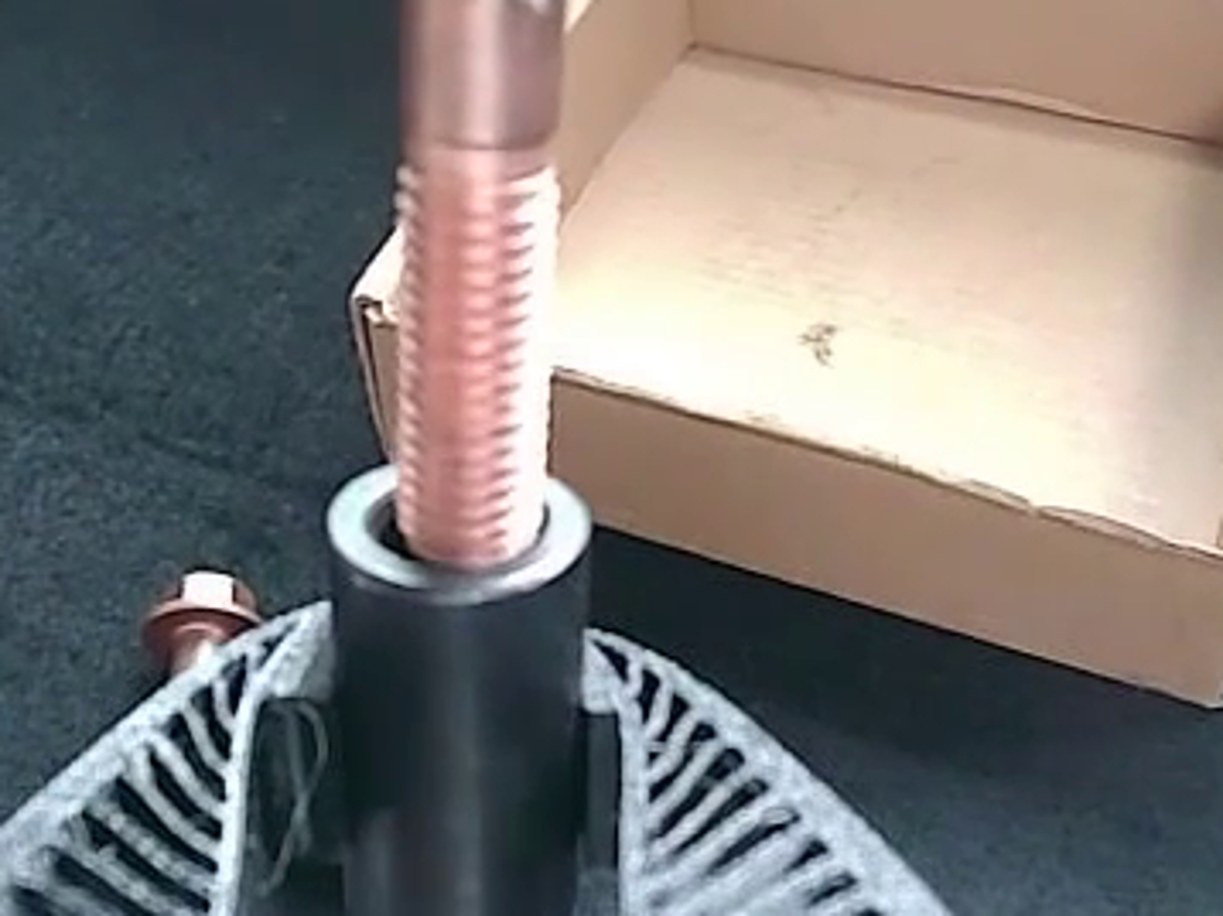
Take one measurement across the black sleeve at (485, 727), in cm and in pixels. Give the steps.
Physical span ≈ 2.0 cm
Edges: (330, 720), (586, 732)
Span in pixels = √((586 - 330)² + (732 - 720)²) = 256 px
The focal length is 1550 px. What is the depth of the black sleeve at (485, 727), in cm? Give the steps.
Distance = focal length · physical span / span in pixels = 1550 · 2.0 / 256 = 12.1 cm
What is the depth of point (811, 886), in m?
0.097
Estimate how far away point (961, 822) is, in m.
0.256
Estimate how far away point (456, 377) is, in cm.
10.4
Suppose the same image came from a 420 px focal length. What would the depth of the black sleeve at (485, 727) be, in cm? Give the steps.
Distance = focal length · physical span / span in pixels = 420 · 2.0 / 256 = 3.3 cm
